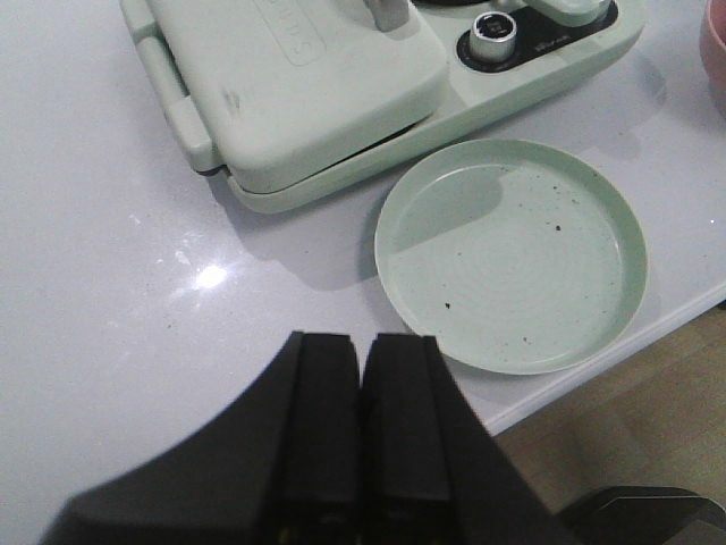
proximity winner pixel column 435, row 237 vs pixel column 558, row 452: pixel column 435, row 237
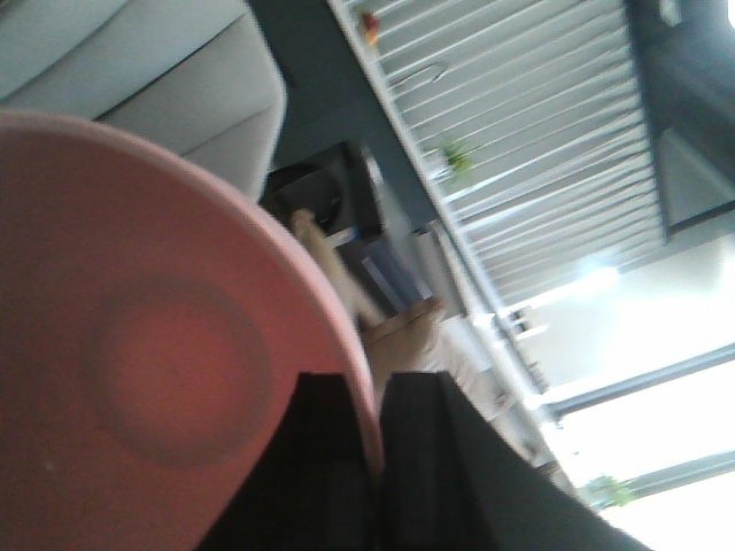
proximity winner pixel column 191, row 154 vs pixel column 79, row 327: pixel column 79, row 327
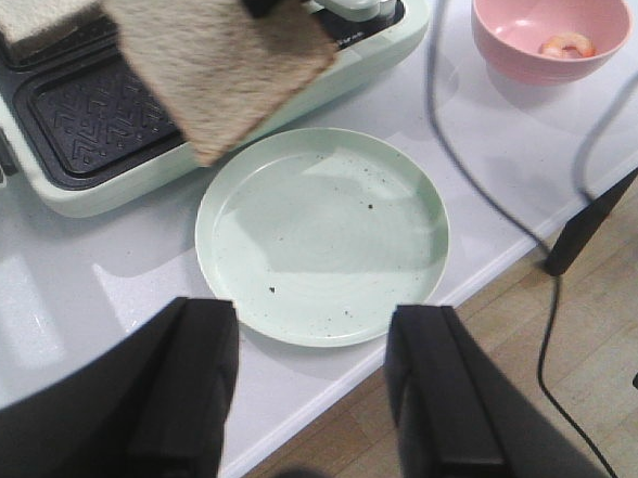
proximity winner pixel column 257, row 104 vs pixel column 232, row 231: pixel column 257, row 104
